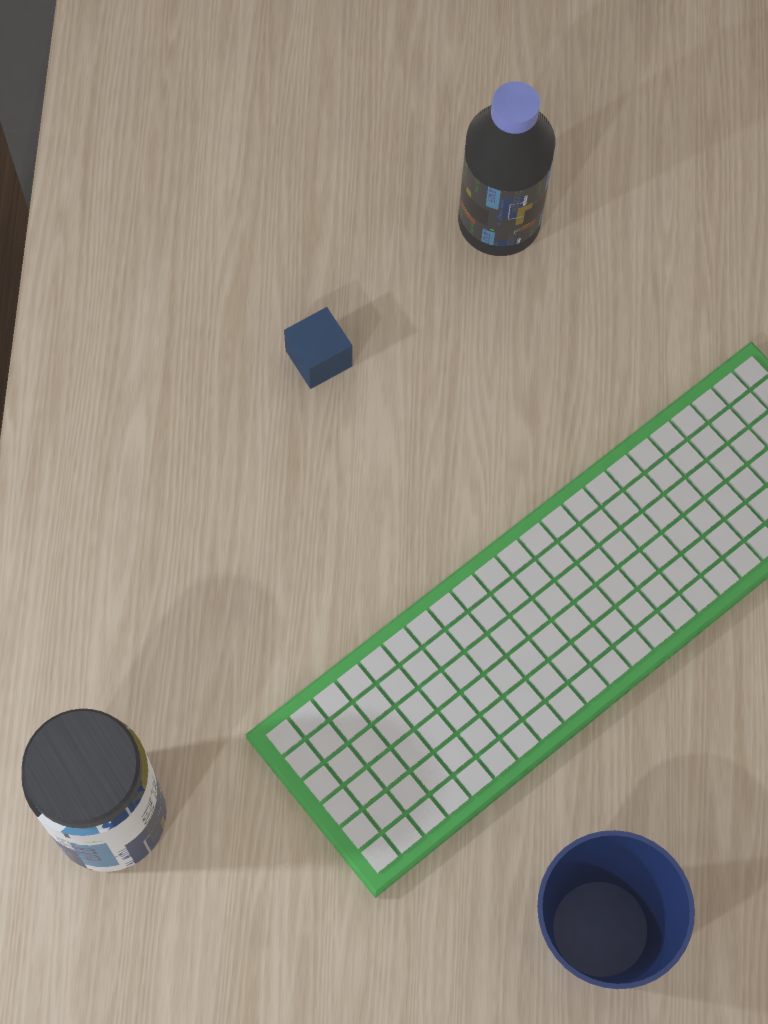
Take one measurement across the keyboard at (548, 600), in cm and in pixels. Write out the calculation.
Physical span: about 13.0 cm
Endpoints: (498, 538), (624, 694)
Span in pixels = sqrt((624 - 498)^2 + (694 - 538)^2) = 201 px
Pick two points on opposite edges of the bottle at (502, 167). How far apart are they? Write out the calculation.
Physical span: about 5.8 cm
Endpoints: (463, 161), (549, 175)
Span in pixels = sqrt((549 - 463)^2 + (175 - 161)^2) = 87 px
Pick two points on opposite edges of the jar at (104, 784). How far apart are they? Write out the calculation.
Physical span: about 6.9 cm
Endpoints: (38, 817), (149, 762)
Span in pixels = sqrt((149 - 38)^2 + (817 - 762)^2) = 124 px
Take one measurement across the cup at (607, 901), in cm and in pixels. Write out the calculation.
Physical span: about 9.0 cm
Endpoints: (559, 853), (672, 966)
Span in pixels = sqrt((672 - 559)^2 + (966 - 853)^2) = 160 px
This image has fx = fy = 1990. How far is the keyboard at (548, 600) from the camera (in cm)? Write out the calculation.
Distance from the camera = focal length * physical span / span in pixels = 1990 * 13.0 / 201 = 128.7 cm
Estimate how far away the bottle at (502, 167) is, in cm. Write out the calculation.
Distance from the camera = focal length * physical span / span in pixels = 1990 * 5.8 / 87 = 132.7 cm
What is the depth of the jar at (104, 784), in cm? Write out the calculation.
Distance from the camera = focal length * physical span / span in pixels = 1990 * 6.9 / 124 = 110.7 cm
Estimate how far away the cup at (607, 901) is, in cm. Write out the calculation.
Distance from the camera = focal length * physical span / span in pixels = 1990 * 9.0 / 160 = 111.9 cm
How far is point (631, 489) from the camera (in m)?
1.307
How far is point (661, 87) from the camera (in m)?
1.432
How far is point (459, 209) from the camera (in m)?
1.375
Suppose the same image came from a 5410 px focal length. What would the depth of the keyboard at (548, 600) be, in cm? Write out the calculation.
Distance from the camera = focal length * physical span / span in pixels = 5410 * 13.0 / 201 = 349.9 cm
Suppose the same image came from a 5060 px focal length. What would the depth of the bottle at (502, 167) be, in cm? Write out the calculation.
Distance from the camera = focal length * physical span / span in pixels = 5060 * 5.8 / 87 = 337.3 cm
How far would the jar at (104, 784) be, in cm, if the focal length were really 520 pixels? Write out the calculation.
Distance from the camera = focal length * physical span / span in pixels = 520 * 6.9 / 124 = 28.9 cm
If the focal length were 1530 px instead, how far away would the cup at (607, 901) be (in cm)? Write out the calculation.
Distance from the camera = focal length * physical span / span in pixels = 1530 * 9.0 / 160 = 86.1 cm
